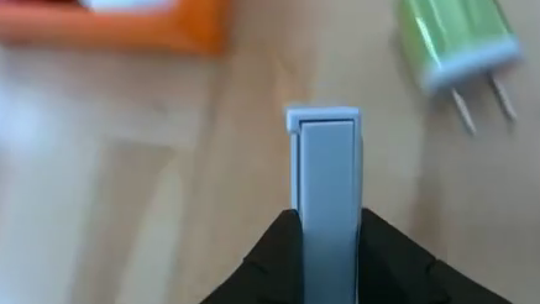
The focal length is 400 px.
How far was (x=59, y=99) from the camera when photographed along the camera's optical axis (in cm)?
18.3

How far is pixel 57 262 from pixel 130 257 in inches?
1.37

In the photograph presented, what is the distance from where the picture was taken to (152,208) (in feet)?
0.54

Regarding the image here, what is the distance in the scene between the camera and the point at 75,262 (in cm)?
17.0

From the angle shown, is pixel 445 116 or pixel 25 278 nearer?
pixel 445 116

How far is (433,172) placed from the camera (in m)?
0.14

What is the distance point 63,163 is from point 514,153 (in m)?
0.18

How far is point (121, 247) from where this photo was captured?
0.17m

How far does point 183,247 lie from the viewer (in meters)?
0.16

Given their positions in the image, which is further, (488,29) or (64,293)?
(64,293)

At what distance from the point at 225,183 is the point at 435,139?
79mm

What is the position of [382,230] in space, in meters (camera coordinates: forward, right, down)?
(0.089, 0.026, 0.018)

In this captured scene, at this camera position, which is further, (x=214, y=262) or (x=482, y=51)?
(x=214, y=262)

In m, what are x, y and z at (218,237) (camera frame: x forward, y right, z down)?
(0.154, -0.020, 0.033)

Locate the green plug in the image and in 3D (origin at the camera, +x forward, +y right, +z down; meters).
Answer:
(456, 29), at (0.112, 0.054, -0.035)

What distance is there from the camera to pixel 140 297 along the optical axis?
0.16m

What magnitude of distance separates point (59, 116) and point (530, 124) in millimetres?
188

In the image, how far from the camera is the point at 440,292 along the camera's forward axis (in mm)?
61

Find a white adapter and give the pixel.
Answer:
[325, 225]
